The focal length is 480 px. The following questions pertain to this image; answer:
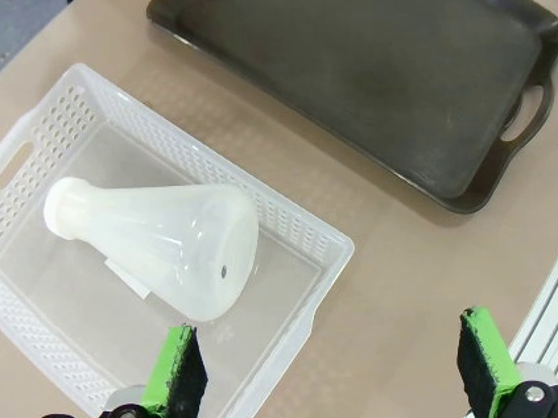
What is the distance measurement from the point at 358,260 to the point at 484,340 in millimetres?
292

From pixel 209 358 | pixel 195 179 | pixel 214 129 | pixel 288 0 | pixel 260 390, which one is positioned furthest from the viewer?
pixel 288 0

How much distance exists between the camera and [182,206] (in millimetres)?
337

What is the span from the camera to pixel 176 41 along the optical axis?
47.8cm

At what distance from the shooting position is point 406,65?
457 millimetres

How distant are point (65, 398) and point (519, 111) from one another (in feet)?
1.685

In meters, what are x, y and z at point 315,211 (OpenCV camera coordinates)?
(0.032, 0.002, 0.419)

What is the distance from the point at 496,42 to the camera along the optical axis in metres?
0.466

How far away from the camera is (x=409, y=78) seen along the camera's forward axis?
1.485 ft

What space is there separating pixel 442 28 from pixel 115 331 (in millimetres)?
445

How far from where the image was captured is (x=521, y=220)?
41.1 cm

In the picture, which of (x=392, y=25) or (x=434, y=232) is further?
(x=392, y=25)

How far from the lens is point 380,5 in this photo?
1.578ft

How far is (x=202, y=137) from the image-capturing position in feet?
1.453

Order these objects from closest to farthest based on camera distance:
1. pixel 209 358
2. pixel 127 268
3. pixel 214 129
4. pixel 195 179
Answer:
pixel 127 268
pixel 209 358
pixel 195 179
pixel 214 129

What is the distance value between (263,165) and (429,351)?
221mm

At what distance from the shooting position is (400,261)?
1.327 ft

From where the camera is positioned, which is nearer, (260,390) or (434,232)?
(260,390)

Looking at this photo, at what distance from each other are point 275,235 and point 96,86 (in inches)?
8.00

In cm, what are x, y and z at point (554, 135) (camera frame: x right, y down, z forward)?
(28.5, -7.6, 43.6)

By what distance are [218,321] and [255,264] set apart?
0.189 feet

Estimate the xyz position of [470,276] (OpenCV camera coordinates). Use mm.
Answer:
(169, 61, 398)
